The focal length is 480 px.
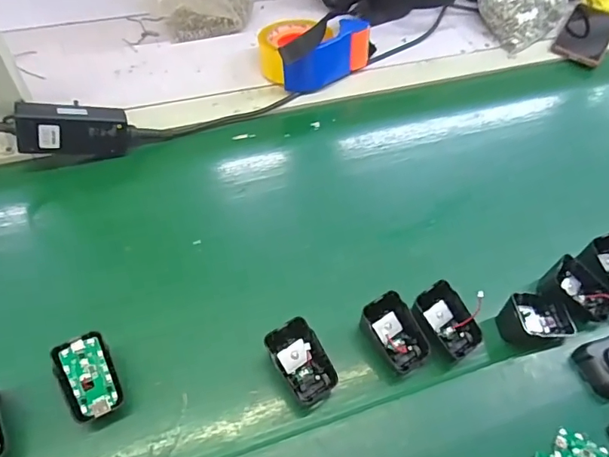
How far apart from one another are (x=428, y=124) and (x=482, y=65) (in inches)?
7.36

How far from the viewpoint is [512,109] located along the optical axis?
682 mm

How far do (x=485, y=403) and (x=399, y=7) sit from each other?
0.662 m

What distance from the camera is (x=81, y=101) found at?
637 millimetres

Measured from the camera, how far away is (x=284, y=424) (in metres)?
0.412

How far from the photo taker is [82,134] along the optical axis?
21.50 inches

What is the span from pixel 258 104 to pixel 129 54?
0.228m

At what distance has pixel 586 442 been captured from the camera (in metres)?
0.416

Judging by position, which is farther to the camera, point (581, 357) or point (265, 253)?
point (265, 253)

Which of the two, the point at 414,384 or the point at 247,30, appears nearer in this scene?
the point at 414,384

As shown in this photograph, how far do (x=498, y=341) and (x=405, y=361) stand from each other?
0.104 m

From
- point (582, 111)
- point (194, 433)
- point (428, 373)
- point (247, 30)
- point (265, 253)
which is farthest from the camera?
point (582, 111)

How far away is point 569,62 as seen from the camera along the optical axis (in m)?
0.801

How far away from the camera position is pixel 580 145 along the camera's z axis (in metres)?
1.033

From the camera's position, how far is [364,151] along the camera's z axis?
623 millimetres

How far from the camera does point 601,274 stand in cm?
49.8

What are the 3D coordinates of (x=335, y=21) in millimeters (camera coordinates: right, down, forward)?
(44, -298, 686)

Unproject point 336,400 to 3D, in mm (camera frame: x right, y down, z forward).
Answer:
(29, 155, 428)

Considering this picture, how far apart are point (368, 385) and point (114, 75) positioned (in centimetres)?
55.1

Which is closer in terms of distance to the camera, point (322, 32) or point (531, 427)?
point (531, 427)

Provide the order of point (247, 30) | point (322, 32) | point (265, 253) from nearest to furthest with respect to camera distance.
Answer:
point (265, 253), point (322, 32), point (247, 30)

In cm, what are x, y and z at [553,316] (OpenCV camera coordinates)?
(25.2, 8.9, 48.1)

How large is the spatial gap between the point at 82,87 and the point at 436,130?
19.49 inches
